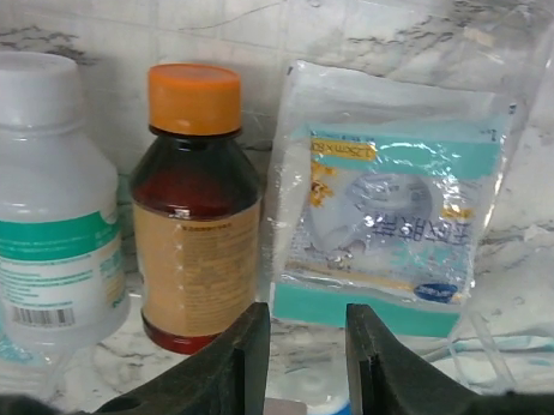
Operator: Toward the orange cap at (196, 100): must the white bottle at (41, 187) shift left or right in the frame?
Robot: right
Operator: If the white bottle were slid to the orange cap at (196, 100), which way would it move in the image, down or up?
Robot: up
